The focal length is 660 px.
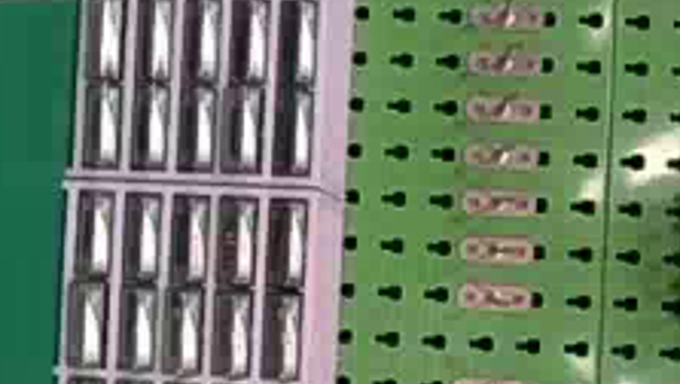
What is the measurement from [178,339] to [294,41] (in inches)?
10.72

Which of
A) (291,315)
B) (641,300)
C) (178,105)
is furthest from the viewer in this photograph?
(641,300)

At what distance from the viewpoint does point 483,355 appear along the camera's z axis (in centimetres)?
67.1

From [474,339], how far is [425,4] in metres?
0.366

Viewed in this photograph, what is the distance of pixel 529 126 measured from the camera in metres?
0.687

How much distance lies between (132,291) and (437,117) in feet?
1.143

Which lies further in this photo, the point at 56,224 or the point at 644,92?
the point at 644,92

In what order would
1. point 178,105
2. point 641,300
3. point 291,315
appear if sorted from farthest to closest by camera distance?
point 641,300
point 178,105
point 291,315

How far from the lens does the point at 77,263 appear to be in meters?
0.585

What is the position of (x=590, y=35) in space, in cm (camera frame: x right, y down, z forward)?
(26.5, -16.6, 68.6)

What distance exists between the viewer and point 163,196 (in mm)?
581

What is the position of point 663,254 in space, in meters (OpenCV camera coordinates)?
(0.337, 0.065, 0.653)

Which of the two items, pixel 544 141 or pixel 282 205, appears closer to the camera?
pixel 282 205

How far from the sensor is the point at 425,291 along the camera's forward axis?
69.2cm

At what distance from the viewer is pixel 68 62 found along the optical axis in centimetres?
60.1

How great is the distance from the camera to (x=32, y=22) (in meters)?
0.555

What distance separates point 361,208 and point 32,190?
309mm

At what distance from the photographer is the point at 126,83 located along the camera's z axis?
1.948ft

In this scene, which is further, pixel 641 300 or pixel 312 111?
pixel 641 300

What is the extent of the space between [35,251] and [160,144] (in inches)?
5.20

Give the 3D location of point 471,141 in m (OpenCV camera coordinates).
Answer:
(0.140, -0.053, 0.696)

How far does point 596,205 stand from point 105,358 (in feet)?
1.618

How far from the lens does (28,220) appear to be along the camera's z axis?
0.552 meters
